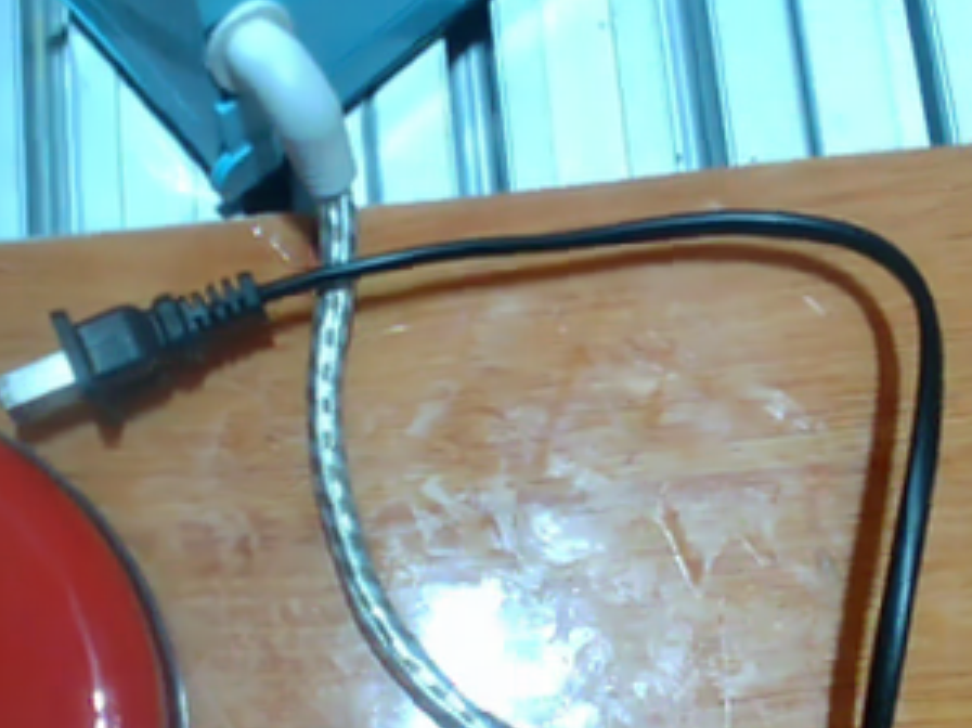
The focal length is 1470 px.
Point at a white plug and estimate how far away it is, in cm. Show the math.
Location: (264, 66)
Opposite edges: (228, 18), (354, 171)
Apparent span = sqrt((354 - 228)^2 + (171 - 18)^2) = 198 px
Actual span ≈ 3.5 cm
Distance = focal length * actual span / apparent span = 1470 * 3.5 / 198 = 26.0 cm
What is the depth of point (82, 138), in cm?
31.2
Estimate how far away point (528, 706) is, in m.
0.277
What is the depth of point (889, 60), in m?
0.307
